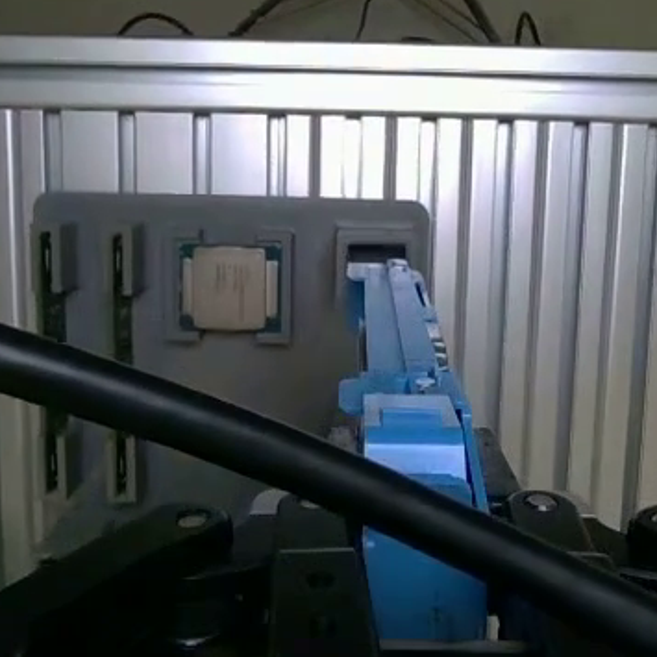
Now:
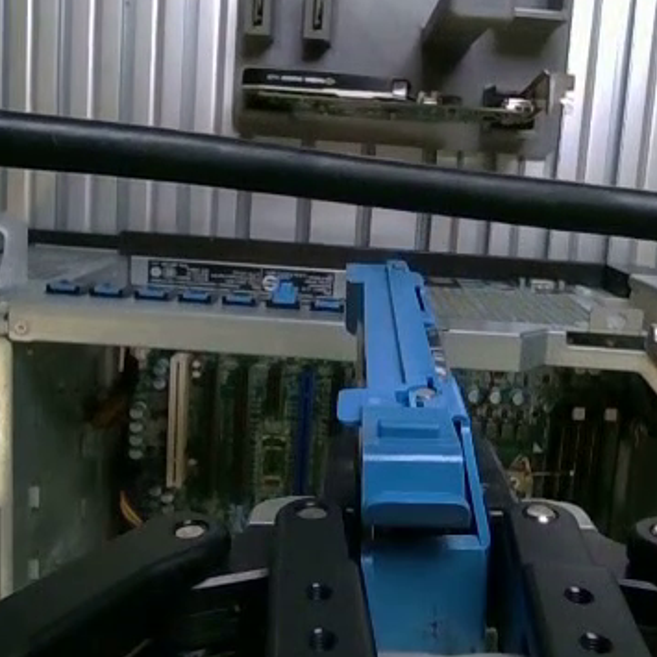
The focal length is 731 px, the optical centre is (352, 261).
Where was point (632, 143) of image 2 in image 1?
hidden
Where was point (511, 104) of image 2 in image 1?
hidden
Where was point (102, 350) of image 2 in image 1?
out of view
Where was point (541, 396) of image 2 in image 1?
out of view
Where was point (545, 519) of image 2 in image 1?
on the gripper
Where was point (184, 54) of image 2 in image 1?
out of view
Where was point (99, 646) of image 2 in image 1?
on the gripper
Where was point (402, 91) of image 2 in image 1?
hidden
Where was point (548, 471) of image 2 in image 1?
out of view
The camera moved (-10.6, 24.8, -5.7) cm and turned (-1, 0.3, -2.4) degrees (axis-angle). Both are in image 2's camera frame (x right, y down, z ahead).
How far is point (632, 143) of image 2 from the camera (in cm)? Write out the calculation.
In image 1: hidden, so can't triangulate
Depth ≈ 47.6 cm
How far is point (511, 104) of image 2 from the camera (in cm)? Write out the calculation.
In image 1: hidden, so can't triangulate
Depth ≈ 39.1 cm
